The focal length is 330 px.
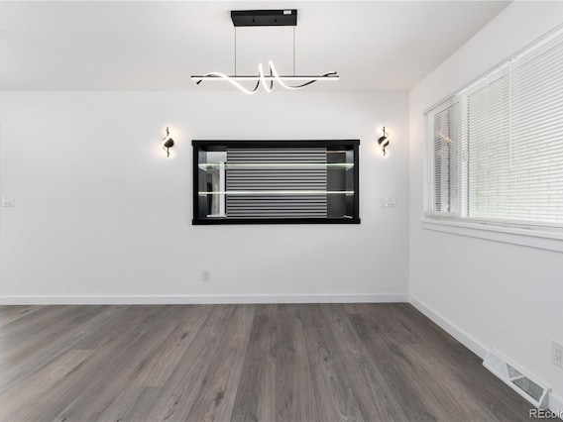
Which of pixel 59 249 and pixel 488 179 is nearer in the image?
pixel 488 179

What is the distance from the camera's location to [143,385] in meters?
2.06

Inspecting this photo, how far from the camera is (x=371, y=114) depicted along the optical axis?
12.6ft

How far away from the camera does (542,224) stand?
1.93m

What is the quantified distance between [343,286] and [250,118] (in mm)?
2226

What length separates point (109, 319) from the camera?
10.7 ft

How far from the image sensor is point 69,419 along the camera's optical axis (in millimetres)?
1730

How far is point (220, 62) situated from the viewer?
9.90 ft

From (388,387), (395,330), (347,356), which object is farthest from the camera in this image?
(395,330)

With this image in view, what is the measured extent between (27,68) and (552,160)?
4.28 metres

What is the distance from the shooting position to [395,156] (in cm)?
384

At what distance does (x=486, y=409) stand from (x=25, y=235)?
4.59 meters

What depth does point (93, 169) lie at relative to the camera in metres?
3.76

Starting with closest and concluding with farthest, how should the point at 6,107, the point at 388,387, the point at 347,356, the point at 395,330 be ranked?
the point at 388,387 < the point at 347,356 < the point at 395,330 < the point at 6,107

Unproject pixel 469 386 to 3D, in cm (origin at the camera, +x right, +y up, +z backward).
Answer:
(116, -109, -206)

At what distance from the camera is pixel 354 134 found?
12.5 ft

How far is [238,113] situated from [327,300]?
7.84 ft

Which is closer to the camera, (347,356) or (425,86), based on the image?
(347,356)

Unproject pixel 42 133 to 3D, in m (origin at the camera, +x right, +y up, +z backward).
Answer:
(-2.76, 0.90, -3.76)

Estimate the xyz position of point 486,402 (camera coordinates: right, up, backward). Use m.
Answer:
(1.16, -1.09, -1.89)

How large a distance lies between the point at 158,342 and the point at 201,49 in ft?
8.10

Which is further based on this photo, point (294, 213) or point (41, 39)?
point (294, 213)

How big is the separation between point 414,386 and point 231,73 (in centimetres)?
305
